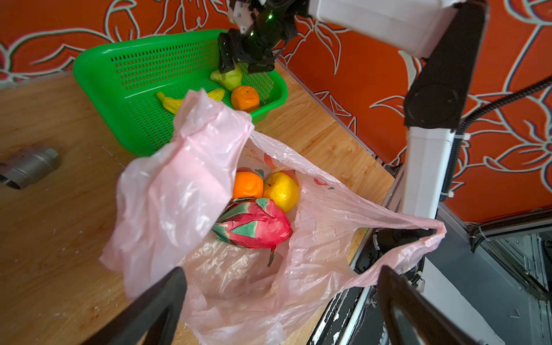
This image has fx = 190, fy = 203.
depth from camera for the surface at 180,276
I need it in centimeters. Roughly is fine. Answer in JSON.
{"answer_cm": 9}
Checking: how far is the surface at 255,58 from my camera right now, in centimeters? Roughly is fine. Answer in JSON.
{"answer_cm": 41}
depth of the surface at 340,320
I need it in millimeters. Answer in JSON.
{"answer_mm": 381}
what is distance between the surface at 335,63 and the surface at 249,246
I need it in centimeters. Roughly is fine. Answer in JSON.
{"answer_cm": 60}
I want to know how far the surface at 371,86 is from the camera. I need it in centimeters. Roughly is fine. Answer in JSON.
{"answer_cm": 61}
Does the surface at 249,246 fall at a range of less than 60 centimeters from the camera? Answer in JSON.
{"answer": true}
